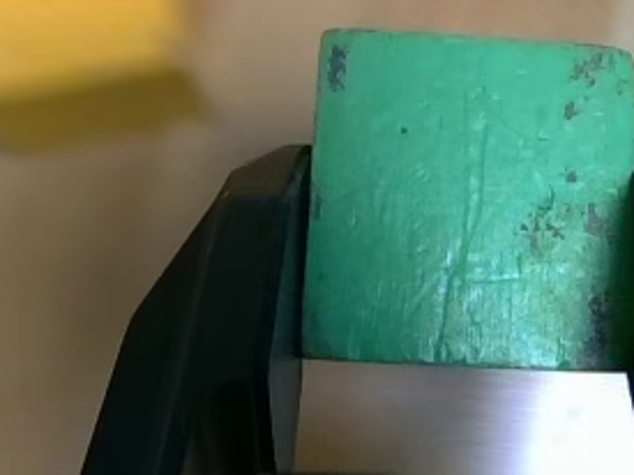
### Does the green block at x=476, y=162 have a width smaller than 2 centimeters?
No

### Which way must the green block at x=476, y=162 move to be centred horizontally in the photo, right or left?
Left

